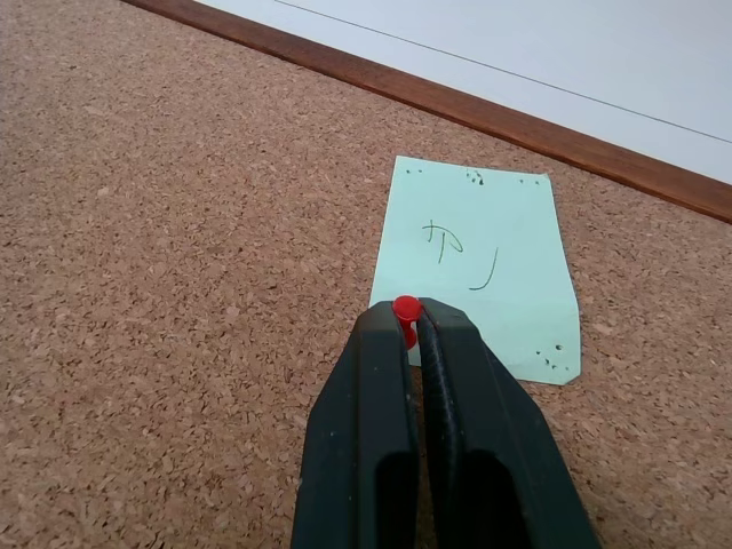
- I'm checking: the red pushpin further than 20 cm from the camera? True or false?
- False
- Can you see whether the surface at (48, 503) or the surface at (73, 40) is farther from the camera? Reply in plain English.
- The surface at (73, 40) is the more distant one.
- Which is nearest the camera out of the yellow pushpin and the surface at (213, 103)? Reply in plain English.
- I can't answer that: there isn't a yellow pushpin in the photo.
